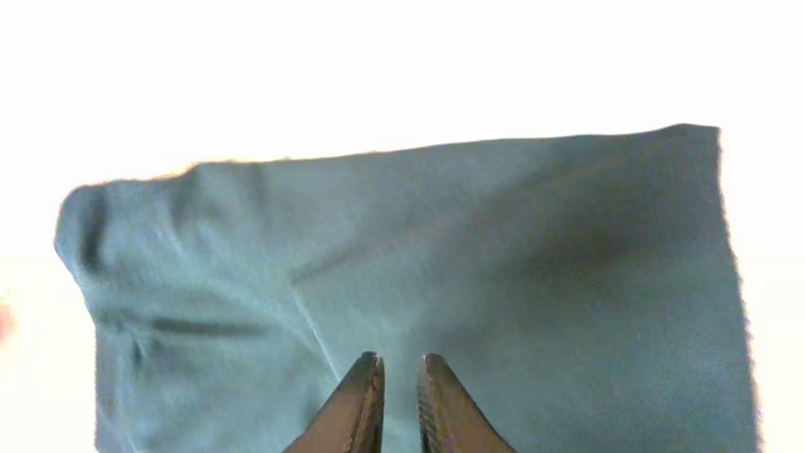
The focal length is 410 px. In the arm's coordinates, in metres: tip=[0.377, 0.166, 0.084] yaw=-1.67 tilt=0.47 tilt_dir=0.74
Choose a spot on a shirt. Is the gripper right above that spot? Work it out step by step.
Shirt: pixel (503, 227)
Spot straight below the gripper: (466, 288)
Offset right in the image: about 0.014 m
Offset up in the image: about 0.025 m
Image right, in the arm's axes = (cos(yaw), sin(yaw)) = (cos(-1.67), sin(-1.67)) = (-0.099, -0.995)
Image up, in the arm's axes = (-sin(yaw), cos(yaw)) = (0.995, -0.099)
Move = offset right * image right + offset up * image up = 0.014 * (-0.099, -0.995) + 0.025 * (0.995, -0.099) = (0.023, -0.016) m
Target = tip + move = (0.377, 0.166) + (0.023, -0.016) = (0.400, 0.150) m
Length of the move = sqrt(0.023^2 + (-0.016)^2) = 0.028 m
Lined up (within 0.02 m)? 0.028 >= 0.02, so no
